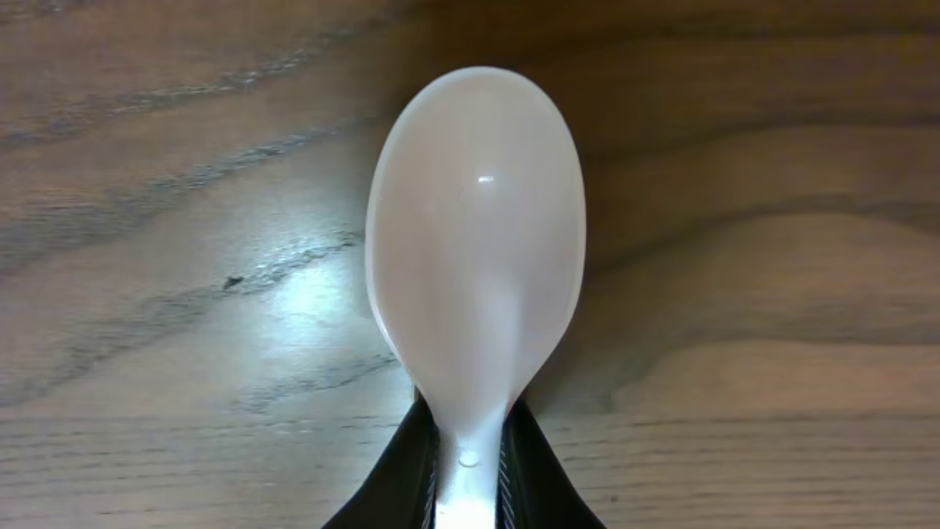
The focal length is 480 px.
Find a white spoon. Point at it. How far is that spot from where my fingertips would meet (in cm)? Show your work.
Where the fingertips would meet: pixel (464, 437), depth ≈ 9.5 cm
White spoon: pixel (475, 219), depth ≈ 7.1 cm
Forward = object depth - fingertip depth = 7.1 - 9.5 = -2.4 cm
Right of the fingertips ≈ 0.2 cm
Down from the fingertips ≈ -4.1 cm
Total distance = √(forward² + right² + down²) = √((-2.4)² + 0.2² + (-4.1)²) = 4.8 cm
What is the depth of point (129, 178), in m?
0.075
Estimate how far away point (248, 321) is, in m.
0.087
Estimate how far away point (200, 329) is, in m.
0.088
